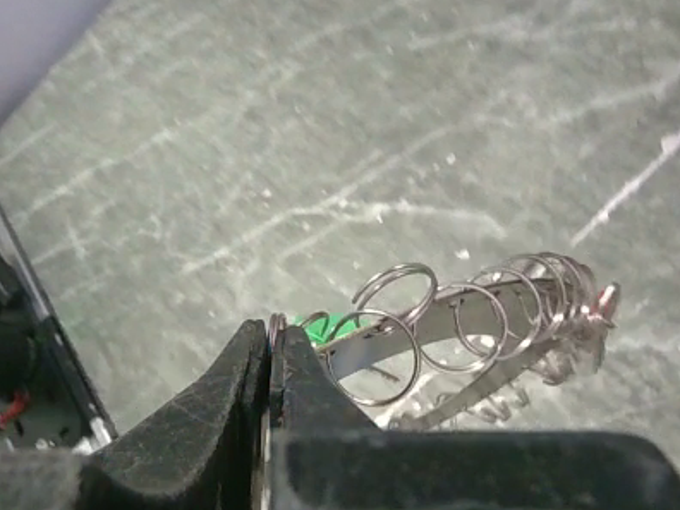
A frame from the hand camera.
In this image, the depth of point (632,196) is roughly 0.416 metres.
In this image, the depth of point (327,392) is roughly 0.103 metres.
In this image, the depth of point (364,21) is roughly 0.537 metres.
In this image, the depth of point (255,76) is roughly 0.566 metres.
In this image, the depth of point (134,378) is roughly 0.526 metres.
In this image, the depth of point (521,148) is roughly 0.453 metres.
